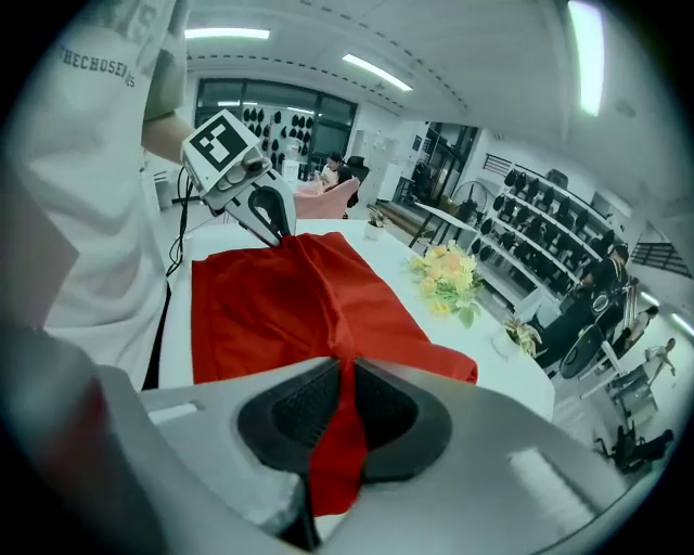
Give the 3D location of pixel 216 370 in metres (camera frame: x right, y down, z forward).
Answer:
(-0.129, 0.091, 0.123)

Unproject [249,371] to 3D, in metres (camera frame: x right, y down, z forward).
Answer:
(-0.094, 0.090, 0.132)

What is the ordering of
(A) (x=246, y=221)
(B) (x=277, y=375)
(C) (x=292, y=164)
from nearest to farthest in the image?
(B) (x=277, y=375), (A) (x=246, y=221), (C) (x=292, y=164)

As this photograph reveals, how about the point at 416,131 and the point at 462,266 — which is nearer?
the point at 462,266

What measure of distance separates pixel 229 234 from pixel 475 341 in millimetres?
604

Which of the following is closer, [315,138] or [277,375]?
[277,375]

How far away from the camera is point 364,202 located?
4137 millimetres

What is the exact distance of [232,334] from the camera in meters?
0.151

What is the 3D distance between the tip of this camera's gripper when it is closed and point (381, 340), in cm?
7.5

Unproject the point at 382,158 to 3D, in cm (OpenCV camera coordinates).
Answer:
(86.9, -295.8, 348.3)

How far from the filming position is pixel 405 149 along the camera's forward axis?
3.796 meters

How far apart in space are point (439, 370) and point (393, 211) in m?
4.180

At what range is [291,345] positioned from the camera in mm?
149

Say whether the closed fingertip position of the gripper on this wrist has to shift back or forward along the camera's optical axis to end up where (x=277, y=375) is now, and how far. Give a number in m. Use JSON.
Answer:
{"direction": "back", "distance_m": 0.033}

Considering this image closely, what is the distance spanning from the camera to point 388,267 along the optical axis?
39.1 centimetres

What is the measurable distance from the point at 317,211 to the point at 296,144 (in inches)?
91.71

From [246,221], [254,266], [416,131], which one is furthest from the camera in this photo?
[416,131]

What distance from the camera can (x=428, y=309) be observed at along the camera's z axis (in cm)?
30.0

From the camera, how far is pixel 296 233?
43.3 centimetres

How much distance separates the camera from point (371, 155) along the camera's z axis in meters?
3.328

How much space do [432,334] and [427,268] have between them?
17.4cm

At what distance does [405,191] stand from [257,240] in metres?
5.567

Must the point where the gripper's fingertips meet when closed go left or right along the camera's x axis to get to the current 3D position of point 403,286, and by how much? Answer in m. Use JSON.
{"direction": "right", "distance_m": 0.130}

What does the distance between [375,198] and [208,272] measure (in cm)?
463.6

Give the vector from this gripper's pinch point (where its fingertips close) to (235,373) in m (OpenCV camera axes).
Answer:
(-0.101, 0.039, 0.021)

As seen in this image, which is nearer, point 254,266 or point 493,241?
point 254,266

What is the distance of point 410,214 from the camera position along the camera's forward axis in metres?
3.952
